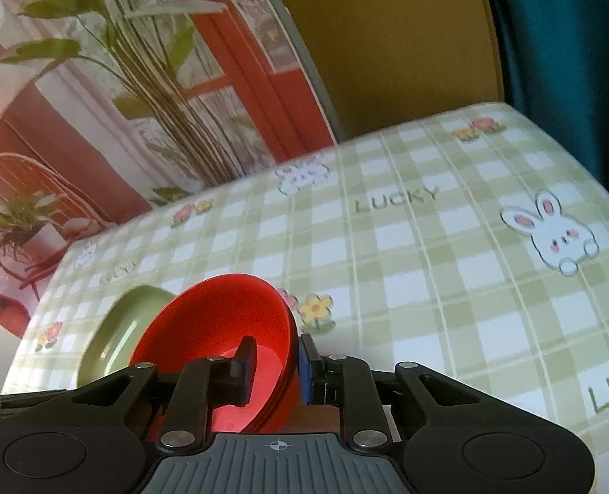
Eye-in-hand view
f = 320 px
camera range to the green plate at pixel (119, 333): 323 mm
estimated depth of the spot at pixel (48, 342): 415 mm
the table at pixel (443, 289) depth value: 251 mm
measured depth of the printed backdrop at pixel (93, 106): 437 mm
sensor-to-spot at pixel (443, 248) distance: 278 mm
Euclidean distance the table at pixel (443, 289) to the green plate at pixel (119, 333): 337 mm
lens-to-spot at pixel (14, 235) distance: 597 mm
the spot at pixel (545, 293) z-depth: 206 mm
